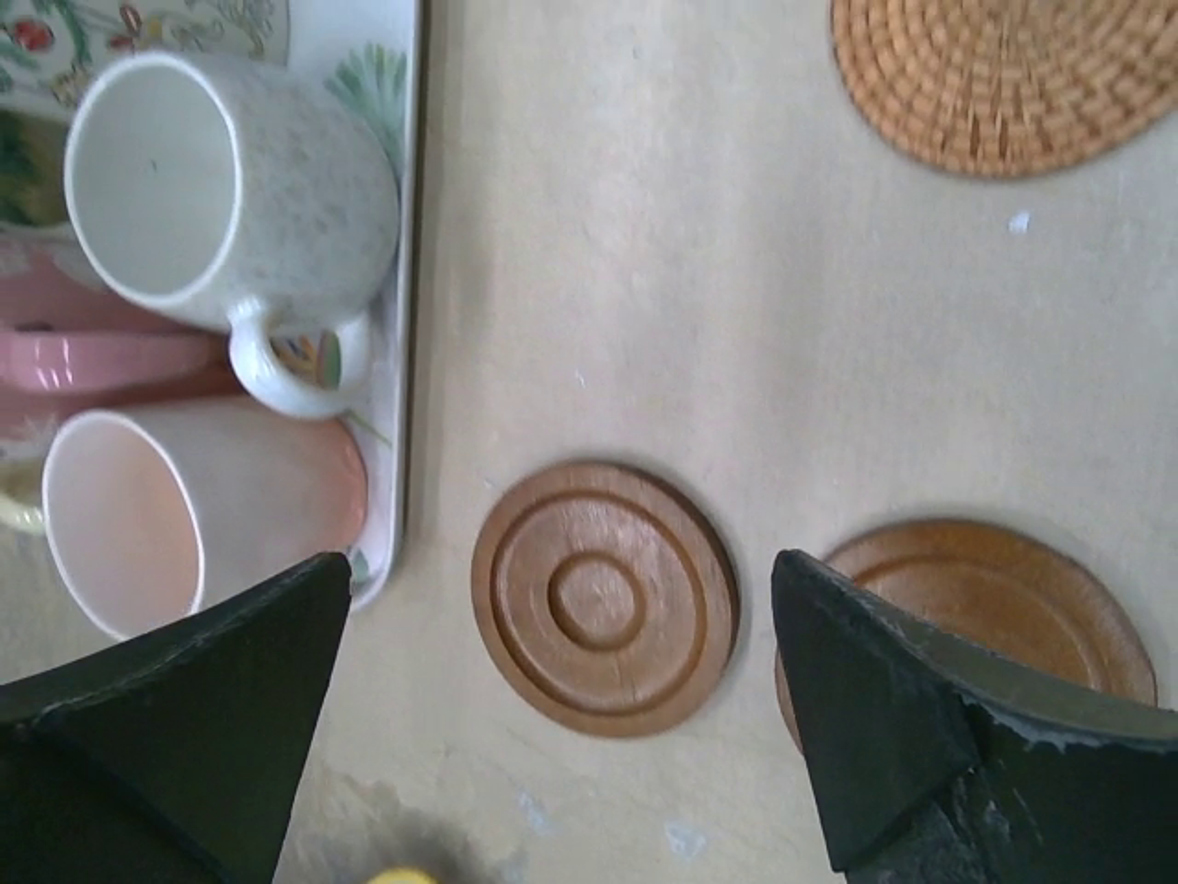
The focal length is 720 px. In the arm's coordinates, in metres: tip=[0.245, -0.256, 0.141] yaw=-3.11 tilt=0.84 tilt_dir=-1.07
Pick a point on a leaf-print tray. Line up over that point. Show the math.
Leaf-print tray: pixel (358, 46)
Spot straight below the gripper: (725, 485)
Offset right in the picture ≈ -0.152 m
Offset up in the picture ≈ 0.172 m
Picture right, in the arm's axes = (cos(yaw), sin(yaw)) = (cos(-3.11), sin(-3.11)) = (-1.000, -0.032)
Picture up, in the arm's axes = (-sin(yaw), cos(yaw)) = (0.032, -1.000)
Move = offset right × picture right + offset up × picture up = -0.152 × (-1.000, -0.032) + 0.172 × (0.032, -1.000) = (0.158, -0.167) m
Target = tip + move = (0.245, -0.256) + (0.158, -0.167) = (0.403, -0.423) m
Distance to move = √(0.158² + (-0.167)²) = 0.230 m
Already lined up (within 0.02 m)? 0.230 ≥ 0.02, so no
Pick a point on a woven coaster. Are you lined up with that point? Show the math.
Woven coaster: pixel (983, 87)
Spot straight below the gripper: (725, 485)
Offset right in the picture ≈ 0.077 m
Offset up in the picture ≈ 0.124 m
Picture right, in the arm's axes = (cos(yaw), sin(yaw)) = (cos(-3.11), sin(-3.11)) = (-1.000, -0.032)
Picture up, in the arm's axes = (-sin(yaw), cos(yaw)) = (0.032, -1.000)
Move = offset right × picture right + offset up × picture up = 0.077 × (-1.000, -0.032) + 0.124 × (0.032, -1.000) = (-0.073, -0.126) m
Target = tip + move = (0.245, -0.256) + (-0.073, -0.126) = (0.172, -0.382) m
Distance to move = √((-0.073)² + (-0.126)²) = 0.146 m
Lined up (within 0.02 m)? 0.146 ≥ 0.02, so no
